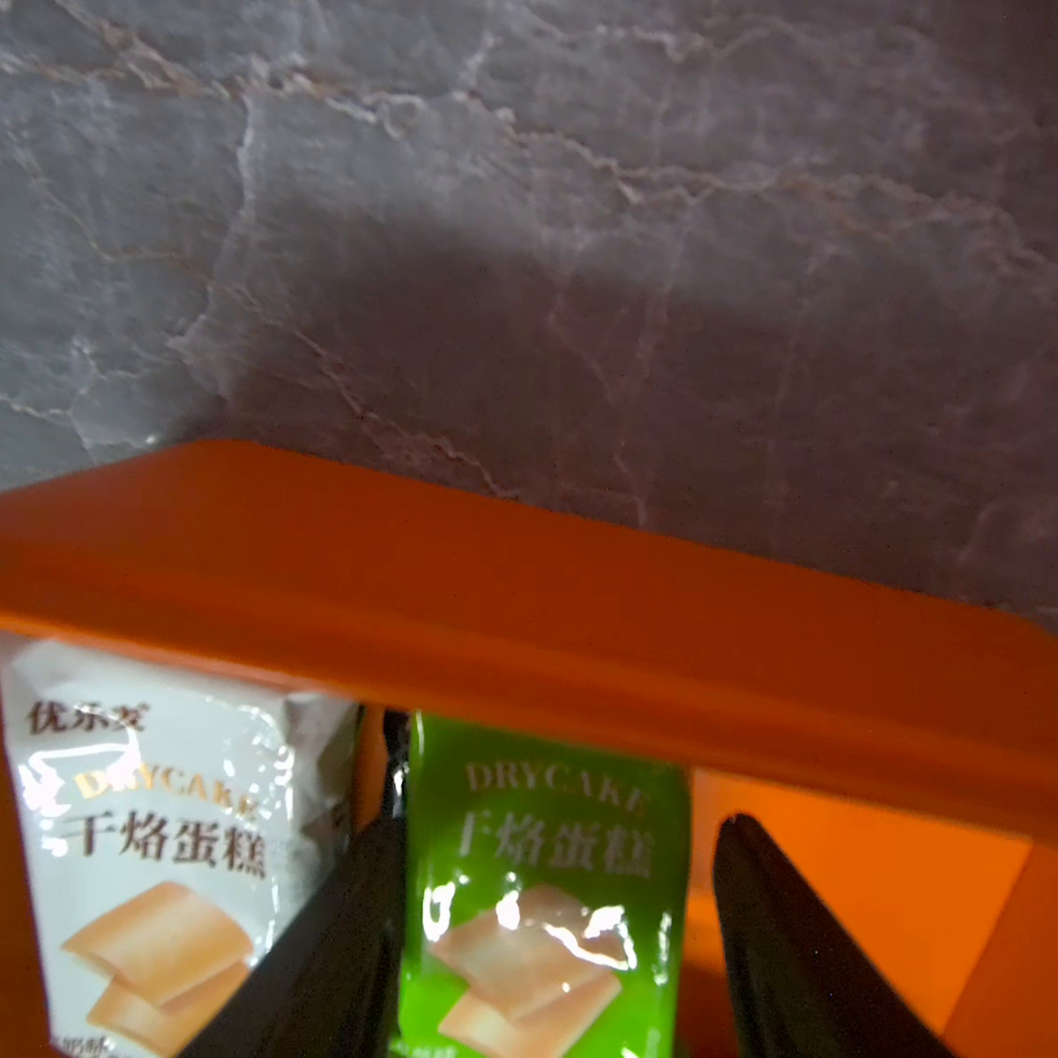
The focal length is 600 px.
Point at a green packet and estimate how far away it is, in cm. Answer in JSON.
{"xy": [543, 828], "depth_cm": 8.6}
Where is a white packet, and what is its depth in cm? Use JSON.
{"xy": [179, 777], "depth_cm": 8.7}
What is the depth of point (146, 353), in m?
0.10
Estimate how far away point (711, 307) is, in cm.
10.1
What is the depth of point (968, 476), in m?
0.11
